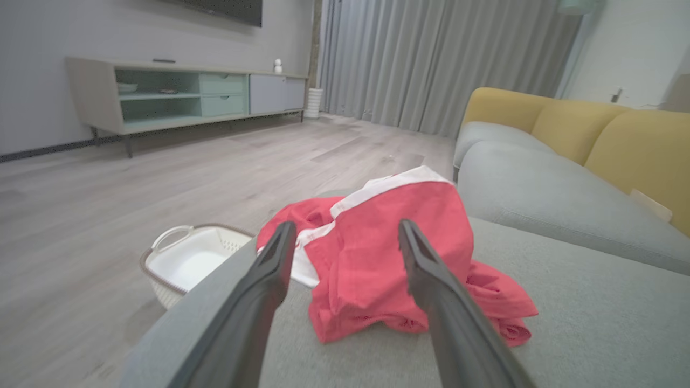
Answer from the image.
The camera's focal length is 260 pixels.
(1) What's the camera's distance to the spot at pixel x=383, y=122, in m? Just the number.
Solution: 3.86
(2) What's the camera's distance to the spot at pixel x=600, y=50, in m? Just the number.
Solution: 2.17
(3) What's the camera's distance to the spot at pixel x=627, y=369, in m? Just the number.
Solution: 0.23
(4) What's the camera's distance to the long low media cabinet at pixel x=161, y=92, in m? Just the number.
Solution: 1.61
(5) What's the camera's distance to the spot at pixel x=549, y=61, in m? Just the number.
Solution: 2.95
(6) What's the camera's distance to the spot at pixel x=573, y=375, in m? Just the number.
Solution: 0.22
(7) Estimate how far the spot at pixel x=627, y=369 lies from the long low media cabinet at pixel x=161, y=92 in the physical scene. Use m. Just the number.
Solution: 2.16
(8) Find the distance between the spot at pixel x=444, y=62 and the camera. Use m. Just the number.
Solution: 3.32
